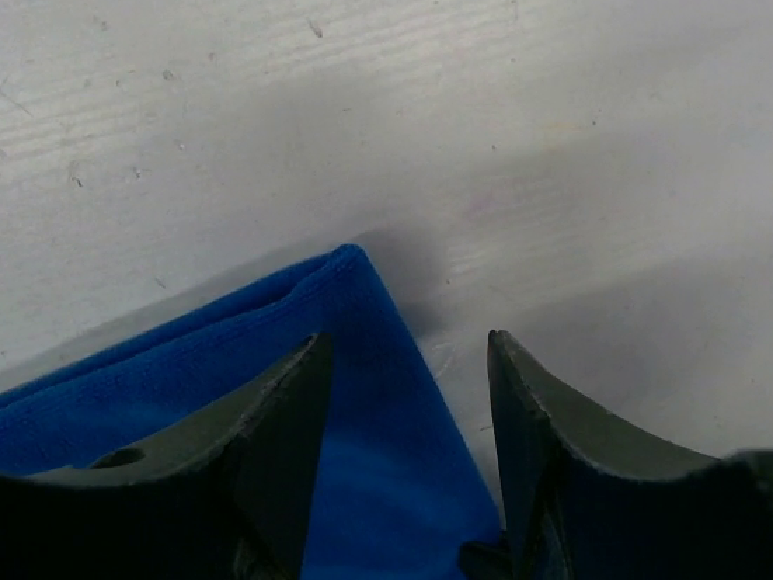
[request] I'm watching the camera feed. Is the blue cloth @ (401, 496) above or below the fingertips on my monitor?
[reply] Below
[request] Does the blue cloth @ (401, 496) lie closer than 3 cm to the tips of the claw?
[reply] No
